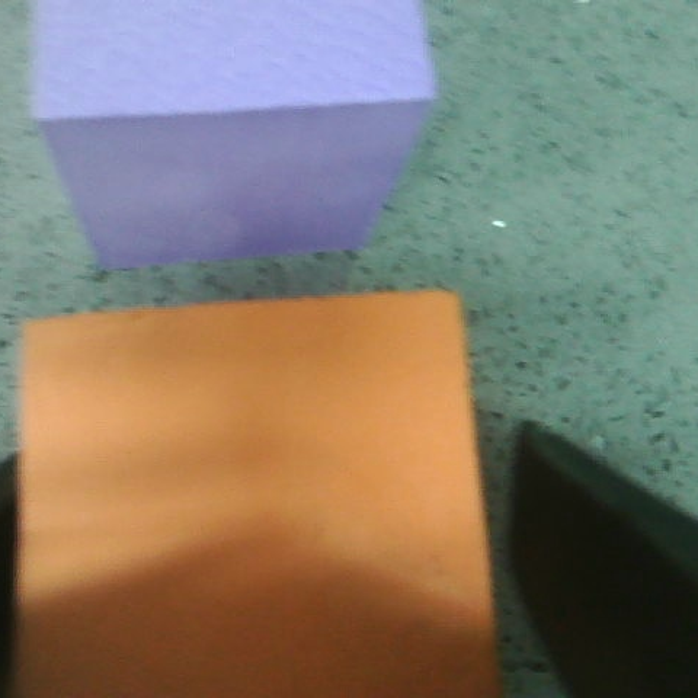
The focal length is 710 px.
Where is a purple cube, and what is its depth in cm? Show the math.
Location: (217, 130)
Edges: (45, 133), (416, 133)
Size in the image = 416 - 45 = 371 px
Real size ≈ 5.9 cm
Distance from the camera = focal length × real size / size in the image = 710 × 5.9 / 371 = 11.3 cm
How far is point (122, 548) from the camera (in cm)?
8.5
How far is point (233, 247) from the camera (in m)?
0.157
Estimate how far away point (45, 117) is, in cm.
10.4
